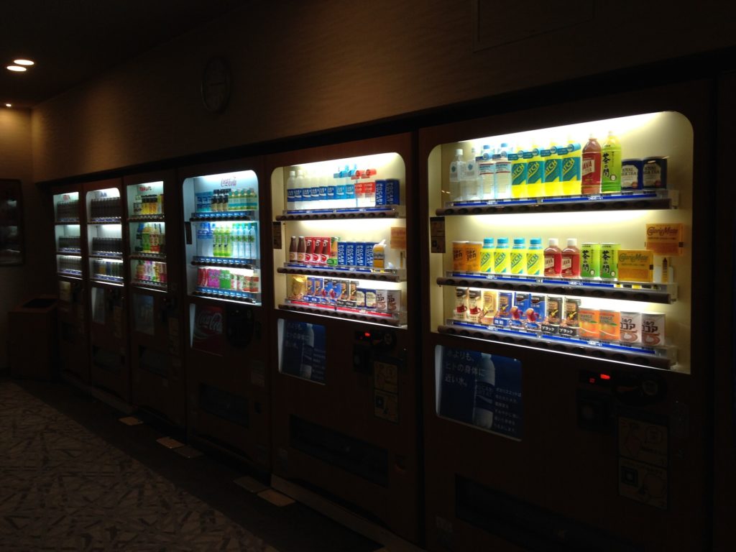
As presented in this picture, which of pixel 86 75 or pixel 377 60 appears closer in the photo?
pixel 377 60

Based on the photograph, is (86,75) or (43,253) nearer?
(86,75)

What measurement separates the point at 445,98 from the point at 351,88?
69cm

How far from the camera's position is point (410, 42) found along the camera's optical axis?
2.78m

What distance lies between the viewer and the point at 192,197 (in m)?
4.57

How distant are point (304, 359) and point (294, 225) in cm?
88

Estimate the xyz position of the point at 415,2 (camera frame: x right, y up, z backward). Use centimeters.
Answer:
(22, 130, -273)

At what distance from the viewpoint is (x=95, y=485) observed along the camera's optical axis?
381 cm

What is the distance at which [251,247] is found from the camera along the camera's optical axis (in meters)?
4.14

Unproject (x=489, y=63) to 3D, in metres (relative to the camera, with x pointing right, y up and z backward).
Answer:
(0.52, 0.90, -2.44)

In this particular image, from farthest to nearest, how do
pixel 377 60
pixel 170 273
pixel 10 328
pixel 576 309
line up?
pixel 10 328, pixel 170 273, pixel 377 60, pixel 576 309

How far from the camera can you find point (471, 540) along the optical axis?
8.77ft

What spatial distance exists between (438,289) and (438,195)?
459mm

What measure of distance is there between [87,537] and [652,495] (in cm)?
288

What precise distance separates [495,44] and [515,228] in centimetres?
83

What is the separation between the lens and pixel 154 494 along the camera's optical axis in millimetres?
3676

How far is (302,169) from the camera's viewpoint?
146 inches

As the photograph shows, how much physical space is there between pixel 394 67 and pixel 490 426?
1799 mm

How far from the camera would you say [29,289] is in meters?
6.95

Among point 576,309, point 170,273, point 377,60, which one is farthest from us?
point 170,273

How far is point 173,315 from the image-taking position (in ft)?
15.3

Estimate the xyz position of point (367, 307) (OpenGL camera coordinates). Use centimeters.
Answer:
(0, -18, -324)

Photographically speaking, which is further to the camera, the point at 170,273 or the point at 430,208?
the point at 170,273
